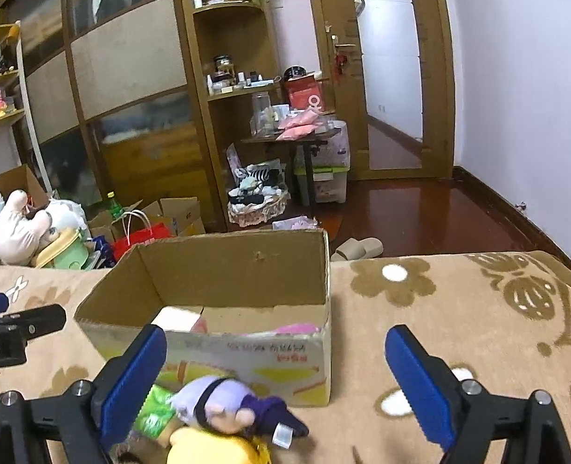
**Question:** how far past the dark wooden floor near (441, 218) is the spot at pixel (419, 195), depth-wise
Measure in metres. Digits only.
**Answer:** 0.26

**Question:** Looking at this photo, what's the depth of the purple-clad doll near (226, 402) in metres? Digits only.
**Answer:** 0.18

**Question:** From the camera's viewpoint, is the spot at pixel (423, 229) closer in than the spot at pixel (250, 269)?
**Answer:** No.

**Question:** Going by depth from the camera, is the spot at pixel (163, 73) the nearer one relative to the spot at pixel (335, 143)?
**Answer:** Yes.

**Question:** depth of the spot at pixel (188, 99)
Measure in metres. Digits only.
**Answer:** 1.23

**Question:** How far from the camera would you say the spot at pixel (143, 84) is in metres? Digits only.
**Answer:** 1.11

